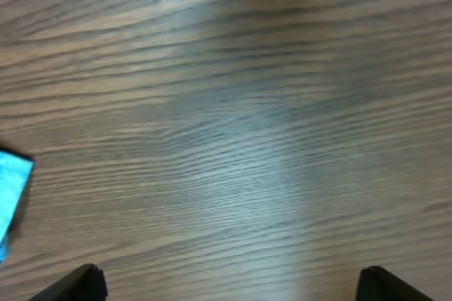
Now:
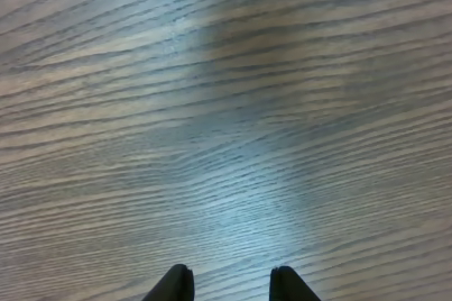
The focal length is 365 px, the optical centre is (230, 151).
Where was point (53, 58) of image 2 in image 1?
[42, 34]
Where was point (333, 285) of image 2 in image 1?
[309, 258]
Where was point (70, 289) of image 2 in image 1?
[65, 247]
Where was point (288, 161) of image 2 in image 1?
[268, 140]
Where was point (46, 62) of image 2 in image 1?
[36, 37]
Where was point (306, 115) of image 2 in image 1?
[285, 98]
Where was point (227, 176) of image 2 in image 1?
[208, 152]
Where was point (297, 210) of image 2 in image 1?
[276, 187]
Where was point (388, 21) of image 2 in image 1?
[368, 10]
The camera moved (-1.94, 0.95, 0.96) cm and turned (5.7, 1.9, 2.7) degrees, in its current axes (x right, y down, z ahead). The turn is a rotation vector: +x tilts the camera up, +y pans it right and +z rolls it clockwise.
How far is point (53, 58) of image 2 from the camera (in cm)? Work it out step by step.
Match in image 1: (42, 34)
Lens distortion: small
Without the rotation = (42, 34) rotated by (-5.7, -1.9, -2.7) degrees = (27, 80)
Parallax in x = 27 - 53 = -26 px
Pixels from centre = 27 - 230 = -203 px
Depth = (focal length × move right - pixels from centre × move ahead) / parallax = (365 × (-1.94) - (-203) × 0.96) / (-26) = (-708.1 - (-194.88)) / (-26) = -513.22 / (-26) = 19.7 cm
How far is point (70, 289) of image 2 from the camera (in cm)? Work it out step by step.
Match in image 1: (65, 247)
Lens distortion: small
Without the rotation = (65, 247) rotated by (-5.7, -1.9, -2.7) degrees = (50, 297)
Parallax in x = 50 - 70 = -20 px
Pixels from centre = 50 - 230 = -180 px
Depth = (focal length × move right - pixels from centre × move ahead) / parallax = (365 × (-1.94) - (-180) × 0.96) / (-20) = (-708.1 - (-172.8)) / (-20) = -535.3 / (-20) = 26.8 cm
